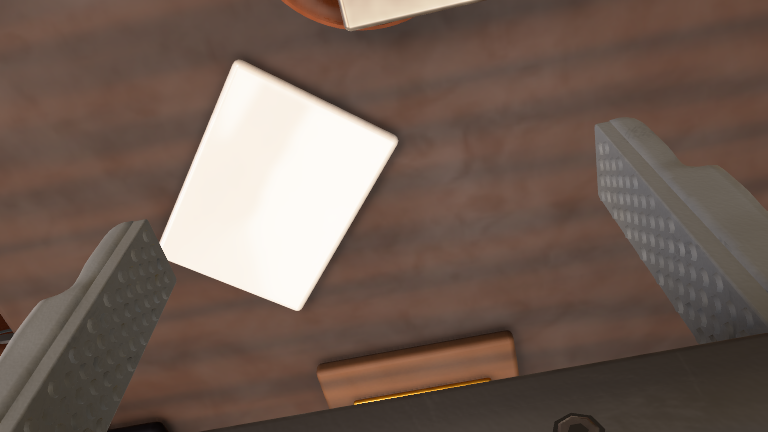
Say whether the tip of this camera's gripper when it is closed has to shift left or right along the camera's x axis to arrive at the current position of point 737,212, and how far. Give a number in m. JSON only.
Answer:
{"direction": "right", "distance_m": 0.061}

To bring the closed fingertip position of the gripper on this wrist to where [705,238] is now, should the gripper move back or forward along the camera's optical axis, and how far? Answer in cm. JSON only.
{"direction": "back", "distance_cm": 5.5}

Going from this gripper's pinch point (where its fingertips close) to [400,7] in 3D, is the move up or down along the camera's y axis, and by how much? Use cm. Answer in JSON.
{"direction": "up", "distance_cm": 9.2}

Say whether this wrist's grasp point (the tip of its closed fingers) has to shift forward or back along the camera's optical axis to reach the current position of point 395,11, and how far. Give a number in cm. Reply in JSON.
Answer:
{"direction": "forward", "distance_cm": 12.3}

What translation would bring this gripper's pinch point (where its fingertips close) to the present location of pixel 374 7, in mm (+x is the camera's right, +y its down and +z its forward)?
(-1, -92, 122)

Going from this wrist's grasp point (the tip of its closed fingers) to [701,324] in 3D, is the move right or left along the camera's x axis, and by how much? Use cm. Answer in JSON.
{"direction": "right", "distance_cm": 5.5}

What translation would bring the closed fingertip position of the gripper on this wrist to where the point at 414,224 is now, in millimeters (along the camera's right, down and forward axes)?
(22, 8, 228)

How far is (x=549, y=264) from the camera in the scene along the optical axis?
39.7 centimetres

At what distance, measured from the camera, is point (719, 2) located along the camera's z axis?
1.041 ft

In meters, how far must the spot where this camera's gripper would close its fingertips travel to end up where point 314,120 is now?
0.195

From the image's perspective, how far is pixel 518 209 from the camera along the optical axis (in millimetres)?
377

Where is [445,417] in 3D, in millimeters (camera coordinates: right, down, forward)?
(6, 21, 62)

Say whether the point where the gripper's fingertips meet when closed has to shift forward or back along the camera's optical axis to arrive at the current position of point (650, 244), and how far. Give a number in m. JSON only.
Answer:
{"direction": "back", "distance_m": 0.035}

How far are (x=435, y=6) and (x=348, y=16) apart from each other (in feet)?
0.130

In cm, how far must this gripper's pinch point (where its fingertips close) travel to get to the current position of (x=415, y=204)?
22.2

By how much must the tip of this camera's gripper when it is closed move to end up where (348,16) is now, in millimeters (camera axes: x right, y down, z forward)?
(-13, -88, 124)

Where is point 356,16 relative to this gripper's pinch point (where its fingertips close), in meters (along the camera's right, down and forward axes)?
(-0.009, -0.088, 0.124)

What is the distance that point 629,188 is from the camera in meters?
0.125
